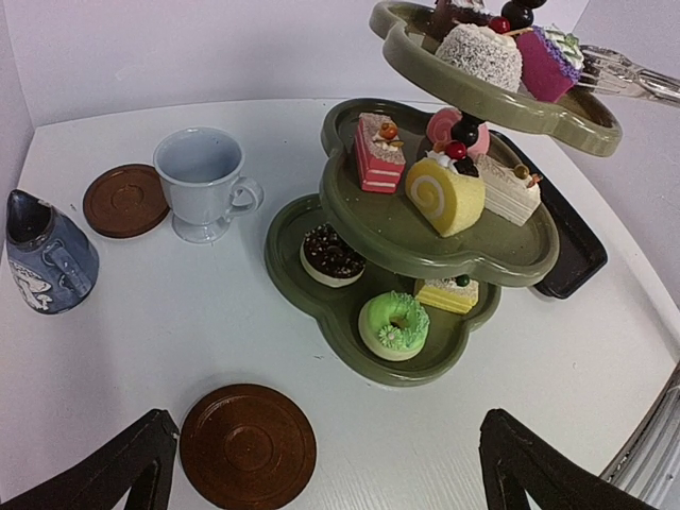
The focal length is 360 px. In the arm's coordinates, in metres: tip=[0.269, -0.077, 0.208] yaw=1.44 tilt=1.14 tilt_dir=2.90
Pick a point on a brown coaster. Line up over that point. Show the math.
Brown coaster: at (247, 446)
Going straight down, the gripper lands at: (268, 473)
Gap right in the picture ≈ -0.019 m
Gap up in the picture ≈ 0.021 m
Picture right, in the arm's axes = (cos(yaw), sin(yaw)) = (cos(1.44), sin(1.44)) = (0.130, 0.991)
Picture up, in the arm's axes = (-sin(yaw), cos(yaw)) = (-0.991, 0.130)
Move = gap right × picture right + gap up × picture up = -0.019 × (0.130, 0.991) + 0.021 × (-0.991, 0.130) = (-0.023, -0.016) m
New position = tip + move = (0.269, -0.077) + (-0.023, -0.016) = (0.246, -0.093) m
Length of the move = √((-0.023)² + (-0.016)²) = 0.028 m
Lined up to begin with (within 0.02 m)? 0.028 ≥ 0.02, so no
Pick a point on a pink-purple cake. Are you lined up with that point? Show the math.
Pink-purple cake: at (550, 62)
Going straight down, the gripper lands at: (268, 473)
Gap right in the picture ≈ 0.122 m
Gap up in the picture ≈ 0.183 m
Picture right, in the arm's axes = (cos(yaw), sin(yaw)) = (cos(1.44), sin(1.44)) = (0.130, 0.991)
Picture up, in the arm's axes = (-sin(yaw), cos(yaw)) = (-0.991, 0.130)
Move = gap right × picture right + gap up × picture up = 0.122 × (0.130, 0.991) + 0.183 × (-0.991, 0.130) = (-0.165, 0.145) m
New position = tip + move = (0.269, -0.077) + (-0.165, 0.145) = (0.104, 0.068) m
Length of the move = √((-0.165)² + 0.145²) = 0.220 m
Lined up (within 0.02 m)? 0.220 ≥ 0.02, so no
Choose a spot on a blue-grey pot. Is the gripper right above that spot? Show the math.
Blue-grey pot: at (43, 255)
Going straight down, the gripper lands at: (268, 473)
Gap right in the picture ≈ -0.212 m
Gap up in the picture ≈ 0.125 m
Picture right, in the arm's axes = (cos(yaw), sin(yaw)) = (cos(1.44), sin(1.44)) = (0.130, 0.991)
Picture up, in the arm's axes = (-sin(yaw), cos(yaw)) = (-0.991, 0.130)
Move = gap right × picture right + gap up × picture up = -0.212 × (0.130, 0.991) + 0.125 × (-0.991, 0.130) = (-0.151, -0.194) m
New position = tip + move = (0.269, -0.077) + (-0.151, -0.194) = (0.118, -0.271) m
Length of the move = √((-0.151)² + (-0.194)²) = 0.246 m
Lined up (within 0.02 m)? 0.246 ≥ 0.02, so no
